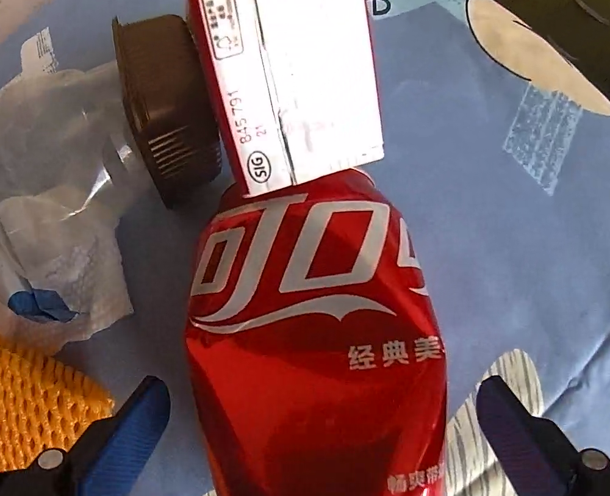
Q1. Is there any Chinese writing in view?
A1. Yes, there are Chinese characters in view.

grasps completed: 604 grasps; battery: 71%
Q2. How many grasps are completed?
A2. 604 grasps have been completed.

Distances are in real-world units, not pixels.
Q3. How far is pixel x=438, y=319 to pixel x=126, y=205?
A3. 14.7 cm

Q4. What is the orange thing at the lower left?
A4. Orange foam netting.

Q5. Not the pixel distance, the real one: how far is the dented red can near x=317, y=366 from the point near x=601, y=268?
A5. 16.8 cm

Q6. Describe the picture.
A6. A gripper's two fingers are either side of a dented red cola can on a blue patterned cloth, with a carton, a dark brown plastic tray, clear plastic packaging and orange netting nearby.

